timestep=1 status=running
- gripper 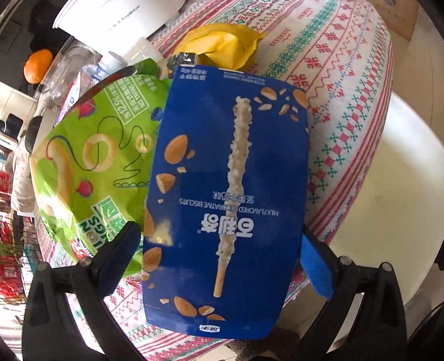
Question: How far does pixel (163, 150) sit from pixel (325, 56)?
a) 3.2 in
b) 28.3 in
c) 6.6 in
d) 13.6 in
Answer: c

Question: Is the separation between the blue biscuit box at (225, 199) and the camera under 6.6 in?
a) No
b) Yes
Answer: b

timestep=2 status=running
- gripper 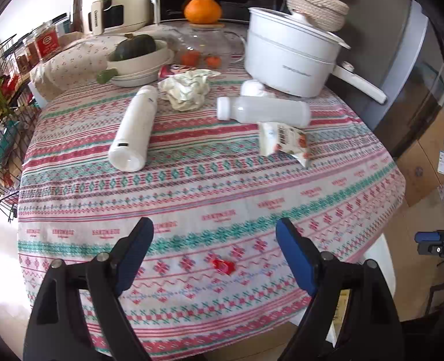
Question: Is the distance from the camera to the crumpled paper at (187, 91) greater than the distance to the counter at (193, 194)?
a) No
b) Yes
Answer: b

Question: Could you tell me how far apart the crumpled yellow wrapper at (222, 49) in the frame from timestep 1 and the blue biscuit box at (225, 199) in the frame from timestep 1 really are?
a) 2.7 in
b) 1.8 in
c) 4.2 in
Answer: c

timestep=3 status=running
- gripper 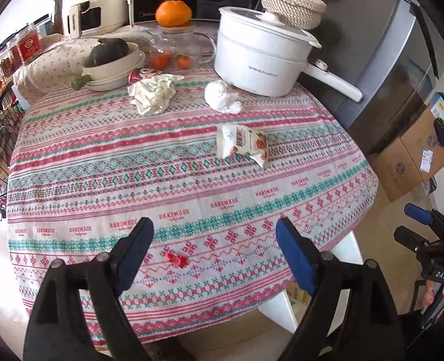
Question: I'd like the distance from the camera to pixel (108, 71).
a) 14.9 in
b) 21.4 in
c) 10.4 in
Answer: c

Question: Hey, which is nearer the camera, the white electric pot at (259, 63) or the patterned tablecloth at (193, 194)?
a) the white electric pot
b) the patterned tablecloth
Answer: b

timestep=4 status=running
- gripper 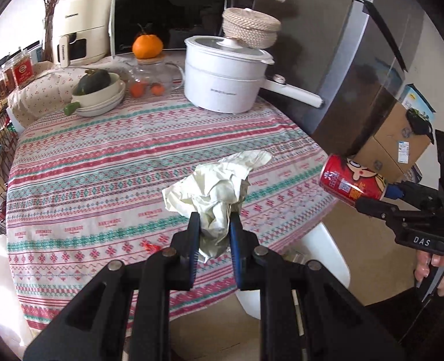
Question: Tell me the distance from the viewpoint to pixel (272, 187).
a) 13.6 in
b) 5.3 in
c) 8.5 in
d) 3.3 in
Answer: a

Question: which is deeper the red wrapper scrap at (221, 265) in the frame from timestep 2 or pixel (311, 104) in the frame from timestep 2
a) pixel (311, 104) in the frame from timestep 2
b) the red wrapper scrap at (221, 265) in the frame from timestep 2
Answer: a

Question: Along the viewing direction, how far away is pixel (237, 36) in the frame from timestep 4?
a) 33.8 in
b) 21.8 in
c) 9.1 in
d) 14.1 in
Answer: d

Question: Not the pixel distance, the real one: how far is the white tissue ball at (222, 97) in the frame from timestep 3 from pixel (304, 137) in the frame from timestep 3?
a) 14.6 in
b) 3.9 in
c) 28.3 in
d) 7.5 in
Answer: d

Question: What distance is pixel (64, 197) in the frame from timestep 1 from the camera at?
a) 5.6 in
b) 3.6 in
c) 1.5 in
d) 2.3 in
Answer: b

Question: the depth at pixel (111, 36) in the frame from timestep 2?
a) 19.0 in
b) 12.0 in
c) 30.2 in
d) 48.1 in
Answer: b

